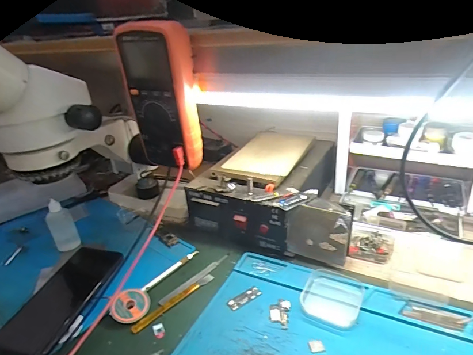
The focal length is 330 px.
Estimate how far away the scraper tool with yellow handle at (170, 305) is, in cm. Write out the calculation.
Endpoints: (131, 332), (201, 281)
Physical size ≈ 10.9 cm
Size in the image = √((201 − 131)² + (332 − 281)²) = 87 px
Distance = focal length × physical size ÷ size in the image = 330 × 10.9 ÷ 87 = 41.3 cm
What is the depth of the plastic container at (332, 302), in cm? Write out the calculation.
Endpoints: (303, 288), (360, 310)
Physical size ≈ 7.1 cm
Size in the image = √((360 − 303)² + (310 − 288)²) = 61 px
Distance = focal length × physical size ÷ size in the image = 330 × 7.1 ÷ 61 = 38.4 cm
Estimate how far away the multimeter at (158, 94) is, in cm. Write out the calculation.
Endpoints: (153, 20), (186, 168)
Physical size ≈ 19.3 cm
Size in the image = √((186 − 153)² + (168 − 20)²) = 152 px
Distance = focal length × physical size ÷ size in the image = 330 × 19.3 ÷ 152 = 41.9 cm
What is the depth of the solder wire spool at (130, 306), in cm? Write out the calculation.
Endpoints: (110, 307), (149, 307)
Physical size ≈ 4.9 cm
Size in the image = 149 − 110 = 39 px
Distance = focal length × physical size ÷ size in the image = 330 × 4.9 ÷ 39 = 41.5 cm
